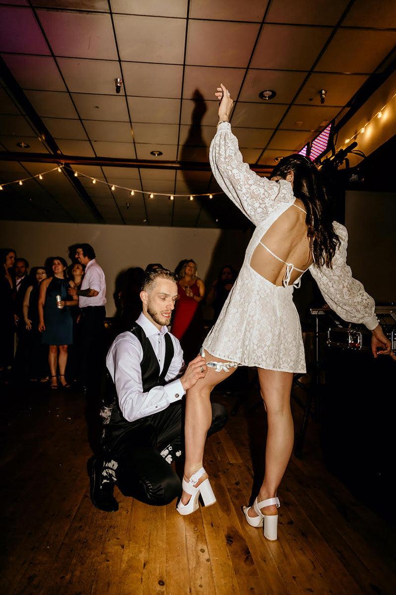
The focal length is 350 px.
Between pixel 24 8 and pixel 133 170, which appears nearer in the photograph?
pixel 24 8

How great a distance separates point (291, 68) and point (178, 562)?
4.00 m

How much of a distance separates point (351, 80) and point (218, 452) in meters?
3.84

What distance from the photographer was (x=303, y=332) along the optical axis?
4977 millimetres

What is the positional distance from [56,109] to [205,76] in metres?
1.87

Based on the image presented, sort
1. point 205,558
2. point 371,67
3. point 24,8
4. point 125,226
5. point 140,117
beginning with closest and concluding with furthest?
1. point 205,558
2. point 24,8
3. point 371,67
4. point 140,117
5. point 125,226

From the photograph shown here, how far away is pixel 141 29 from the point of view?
3.05 m

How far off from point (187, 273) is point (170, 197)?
8.26ft

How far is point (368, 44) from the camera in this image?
318 centimetres

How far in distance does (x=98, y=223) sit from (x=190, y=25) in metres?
5.91

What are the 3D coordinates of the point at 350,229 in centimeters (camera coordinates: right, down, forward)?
(206, -92, 476)

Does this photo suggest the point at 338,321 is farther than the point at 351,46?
No

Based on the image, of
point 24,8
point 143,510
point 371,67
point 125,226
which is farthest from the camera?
point 125,226

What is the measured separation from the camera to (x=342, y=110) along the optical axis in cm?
418

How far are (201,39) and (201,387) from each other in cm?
316

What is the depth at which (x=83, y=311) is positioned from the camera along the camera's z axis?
4348 mm

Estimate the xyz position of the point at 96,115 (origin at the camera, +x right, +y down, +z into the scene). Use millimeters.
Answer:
(-1236, -2210, 4273)

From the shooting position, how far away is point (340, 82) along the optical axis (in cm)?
369

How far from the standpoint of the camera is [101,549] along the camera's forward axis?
1329mm

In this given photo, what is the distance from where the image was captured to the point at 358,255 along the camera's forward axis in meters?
4.80

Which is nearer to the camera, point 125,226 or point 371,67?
point 371,67

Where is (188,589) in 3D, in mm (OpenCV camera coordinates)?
(-31, 947, 1144)

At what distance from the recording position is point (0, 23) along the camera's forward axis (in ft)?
10.0
